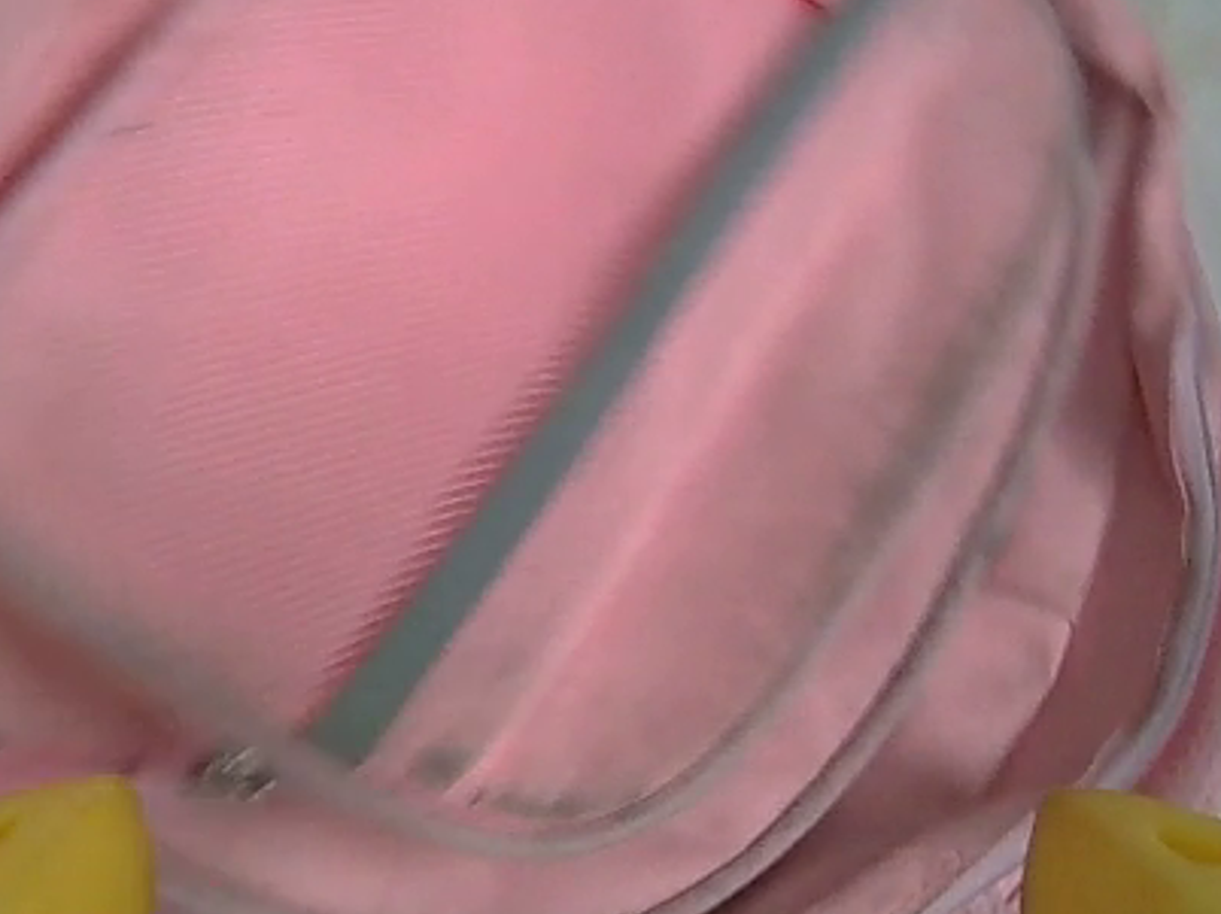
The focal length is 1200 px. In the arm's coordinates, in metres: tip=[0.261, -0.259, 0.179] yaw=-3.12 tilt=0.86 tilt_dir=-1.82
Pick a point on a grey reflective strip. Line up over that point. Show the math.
Grey reflective strip: pixel (350, 727)
Going straight down, the gripper lands at: (390, 856)
Gap right in the picture ≈ -0.009 m
Gap up in the picture ≈ 0.019 m
Picture right, in the arm's axes = (cos(yaw), sin(yaw)) = (cos(-3.12), sin(-3.12)) = (-1.000, -0.022)
Picture up, in the arm's axes = (-sin(yaw), cos(yaw)) = (0.022, -1.000)
Move = gap right × picture right + gap up × picture up = -0.009 × (-1.000, -0.022) + 0.019 × (0.022, -1.000) = (0.009, -0.019) m
Goal = tip + move = (0.261, -0.259) + (0.009, -0.019) = (0.270, -0.278) m
Length of the move = √(0.009² + (-0.019)²) = 0.021 m
Lined up before moving (within 0.02 m)? 0.021 ≥ 0.02, so no
